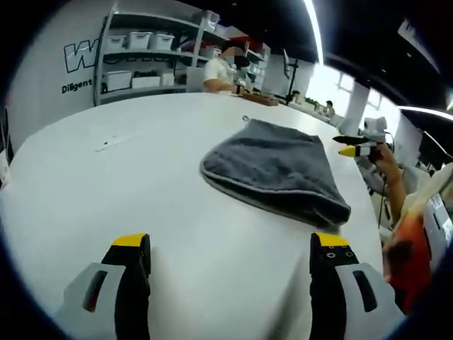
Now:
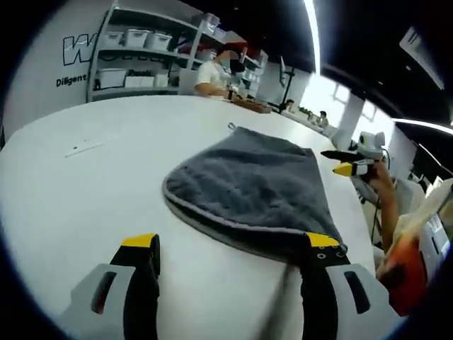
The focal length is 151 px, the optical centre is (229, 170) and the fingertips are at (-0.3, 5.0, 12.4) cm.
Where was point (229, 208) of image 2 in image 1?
[256, 181]
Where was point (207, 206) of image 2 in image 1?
[240, 179]
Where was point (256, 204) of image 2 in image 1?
[277, 177]
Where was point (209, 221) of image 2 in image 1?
[243, 189]
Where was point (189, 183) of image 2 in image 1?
[223, 163]
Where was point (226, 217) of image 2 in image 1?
[255, 186]
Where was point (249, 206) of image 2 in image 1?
[272, 178]
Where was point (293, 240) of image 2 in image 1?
[309, 200]
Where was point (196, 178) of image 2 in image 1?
[228, 160]
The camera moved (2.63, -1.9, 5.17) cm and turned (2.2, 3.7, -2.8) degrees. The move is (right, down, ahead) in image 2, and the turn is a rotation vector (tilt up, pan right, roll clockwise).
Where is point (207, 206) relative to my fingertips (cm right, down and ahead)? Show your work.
Same point in image 1: (240, 179)
Lens distortion: small
With the camera's turn undone = (240, 179) rotated by (-2.2, -3.7, 2.8) degrees = (230, 185)
Parallax in x = 230 - 207 = 23 px
Pixels from centre = 230 - 229 = 1 px
Depth = (focal length * move right - pixels from centre * move ahead) / parallax = (151 * 2.63 - 1 * 5.17) / 23 = (397.13 - 5.17) / 23 = 391.96 / 23 = 17.0 cm
Right of the camera = (x - centre x) * depth / focal length = (207 - 229) * 17.0 / 151 = -2.5 cm
Down from the camera = (y - centre y) * depth / focal length = (206 - 170) * 17.0 / 151 = 4.1 cm
Offset = (right, down, depth) - fingertips = (-2.5, 4.1, 17.0) - (-0.3, 5.0, 12.4) = (-2.2, -0.9, 4.6) cm
Would closing now pinch that exact spot? no
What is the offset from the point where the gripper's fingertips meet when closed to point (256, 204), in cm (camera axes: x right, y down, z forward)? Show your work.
Same point in image 1: (277, 177)
Lens distortion: small
With the camera's turn undone = (277, 177) rotated by (-2.2, -3.7, 2.8) degrees = (266, 185)
Parallax in y = 185 - 204 = -19 px
Pixels from centre = 185 - 170 = 15 px
Depth = (focal length * move down - pixels from centre * move ahead) / parallax = (151 * (-1.9) - 15 * 5.17) / (-19) = (-286.9 - 77.55) / (-19) = -364.45 / (-19) = 19.2 cm
Right of the camera: about 3.6 cm
Down from the camera: about 4.5 cm
Offset = (right, down, depth) - fingertips = (3.6, 4.5, 19.2) - (-0.3, 5.0, 12.4) = (3.9, -0.5, 6.8) cm
Would closing now pinch that exact spot? no
